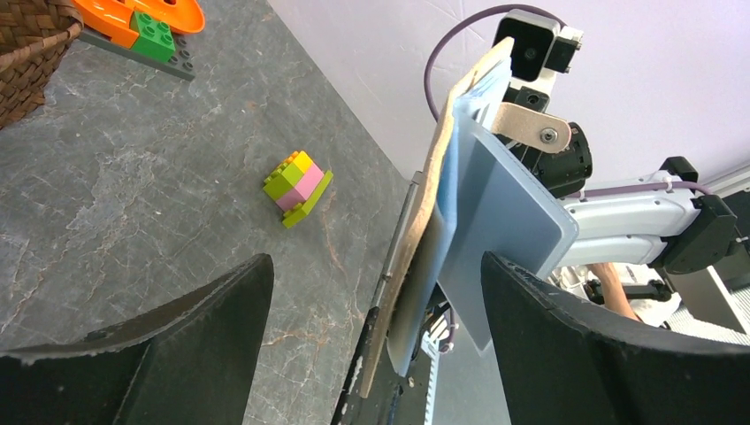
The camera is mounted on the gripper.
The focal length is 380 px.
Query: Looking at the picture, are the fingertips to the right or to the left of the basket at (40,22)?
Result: right
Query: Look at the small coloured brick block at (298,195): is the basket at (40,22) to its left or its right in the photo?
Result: left
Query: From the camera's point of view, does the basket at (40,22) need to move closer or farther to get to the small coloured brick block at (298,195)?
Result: farther
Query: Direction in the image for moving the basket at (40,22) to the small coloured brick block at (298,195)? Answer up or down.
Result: down
